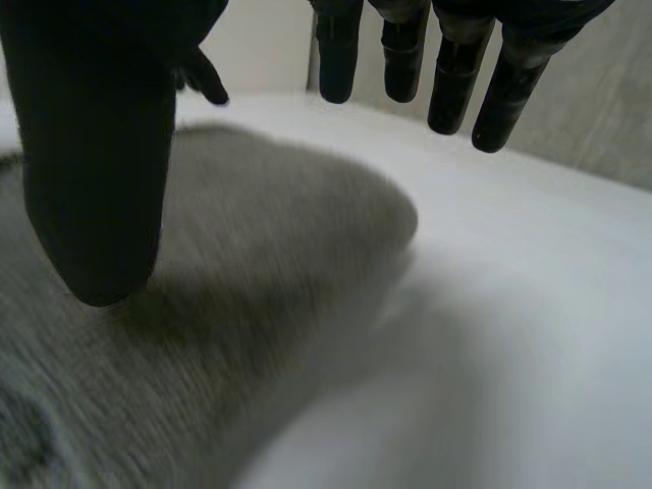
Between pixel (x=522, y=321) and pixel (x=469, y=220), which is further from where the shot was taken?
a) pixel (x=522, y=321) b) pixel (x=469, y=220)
b) pixel (x=469, y=220)
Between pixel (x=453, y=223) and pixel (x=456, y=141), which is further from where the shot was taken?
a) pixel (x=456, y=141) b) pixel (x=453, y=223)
a) pixel (x=456, y=141)
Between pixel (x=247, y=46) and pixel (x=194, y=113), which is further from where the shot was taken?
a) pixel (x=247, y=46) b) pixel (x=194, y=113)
a) pixel (x=247, y=46)
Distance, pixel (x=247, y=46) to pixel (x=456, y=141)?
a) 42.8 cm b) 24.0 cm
a) 42.8 cm
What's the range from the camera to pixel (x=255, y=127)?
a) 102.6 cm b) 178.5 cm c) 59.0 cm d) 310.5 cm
c) 59.0 cm
